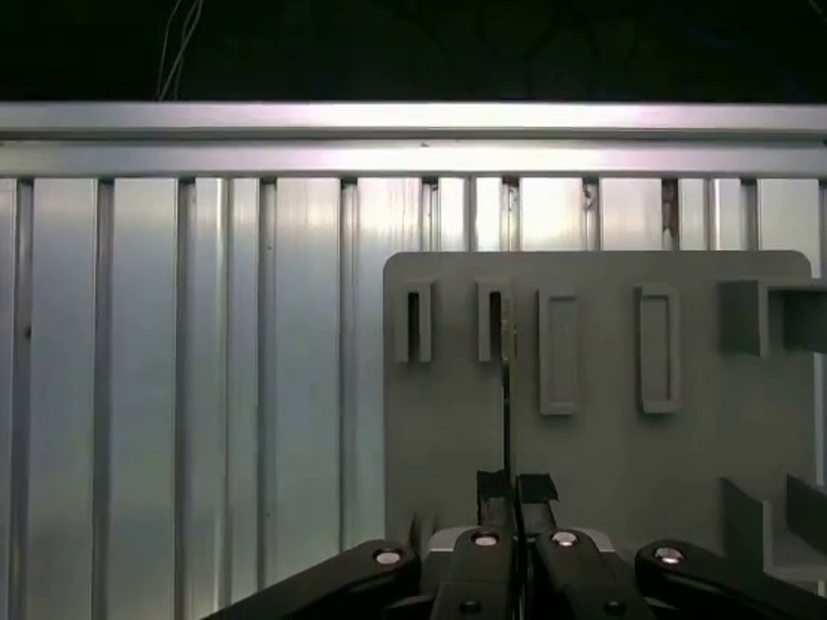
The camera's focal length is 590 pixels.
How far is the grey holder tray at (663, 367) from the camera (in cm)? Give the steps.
True size ≈ 20.6 cm
Edge pixels: (385, 416), (812, 416)
Size in the image = 812 - 385 = 427 px
Depth = focal length × true size / size in the image = 590 × 20.6 / 427 = 28.5 cm
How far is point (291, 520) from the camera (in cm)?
28.5
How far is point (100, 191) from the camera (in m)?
0.291
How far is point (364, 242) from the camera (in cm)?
29.0
